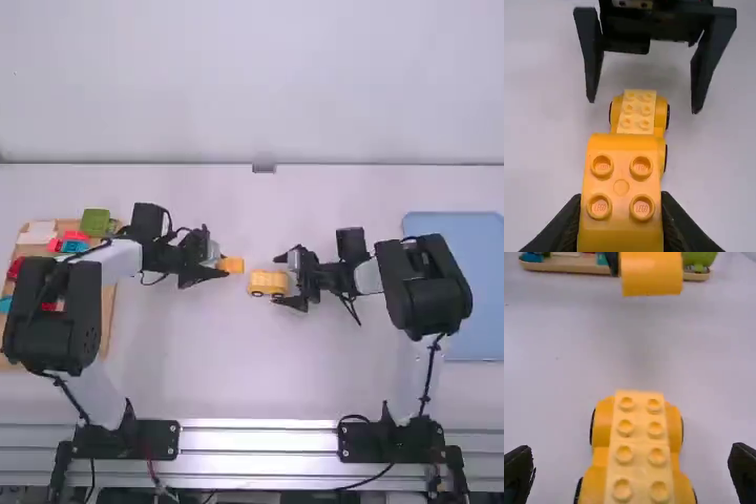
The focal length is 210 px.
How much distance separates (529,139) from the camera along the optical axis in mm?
232

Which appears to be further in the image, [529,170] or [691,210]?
[529,170]

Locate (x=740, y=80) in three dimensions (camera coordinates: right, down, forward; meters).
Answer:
(0.138, -0.057, 0.272)

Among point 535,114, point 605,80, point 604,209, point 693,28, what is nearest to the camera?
point 604,209

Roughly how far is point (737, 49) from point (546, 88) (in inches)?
10.59

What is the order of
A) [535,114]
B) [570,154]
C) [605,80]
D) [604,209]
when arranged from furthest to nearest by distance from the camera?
[605,80]
[535,114]
[570,154]
[604,209]

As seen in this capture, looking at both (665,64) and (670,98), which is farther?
(665,64)

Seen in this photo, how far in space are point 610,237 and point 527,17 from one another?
42.8 cm

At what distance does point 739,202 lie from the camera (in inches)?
7.42

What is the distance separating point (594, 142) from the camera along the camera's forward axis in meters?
0.097

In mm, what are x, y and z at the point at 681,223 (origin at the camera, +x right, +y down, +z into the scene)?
(16, 30, 66)

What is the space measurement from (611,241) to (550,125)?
189 millimetres

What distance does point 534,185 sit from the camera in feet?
0.665

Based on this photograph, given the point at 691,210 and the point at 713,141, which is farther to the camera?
the point at 713,141

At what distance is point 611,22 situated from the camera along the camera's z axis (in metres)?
0.212

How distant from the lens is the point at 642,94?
0.208m

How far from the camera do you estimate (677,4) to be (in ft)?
0.591

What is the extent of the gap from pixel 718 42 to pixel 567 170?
179 millimetres

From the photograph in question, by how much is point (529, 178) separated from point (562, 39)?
232mm

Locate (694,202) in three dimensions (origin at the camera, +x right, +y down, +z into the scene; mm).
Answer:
(57, 68, 189)

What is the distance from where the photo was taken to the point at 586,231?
0.257 feet

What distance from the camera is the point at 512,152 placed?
0.224 metres

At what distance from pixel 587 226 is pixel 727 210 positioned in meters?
0.150
